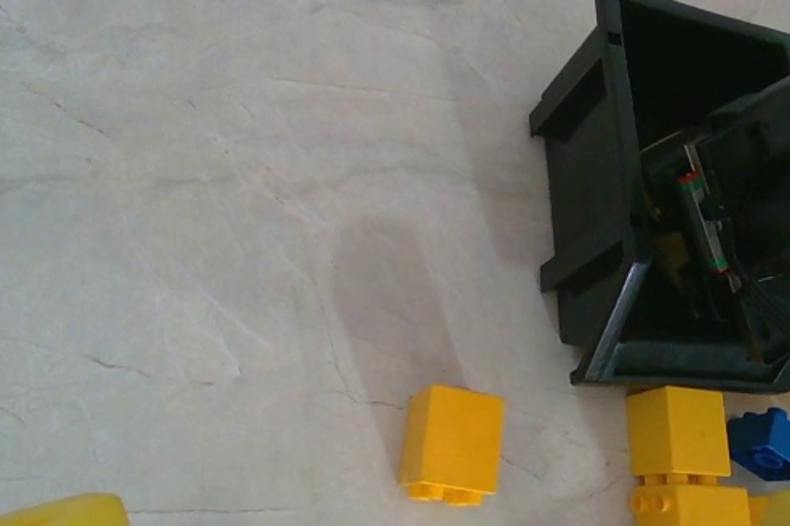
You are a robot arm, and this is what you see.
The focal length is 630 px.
Width across the lone yellow brick, please. Reply in plain English.
Around 4.1 cm, I'd say.
the depth at the table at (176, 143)? Reply in plain English.
The table sits about 27.8 cm away.
I need to know which is nearer the camera, the lone yellow brick or the black bin. Reply in plain English.
The lone yellow brick is closest.
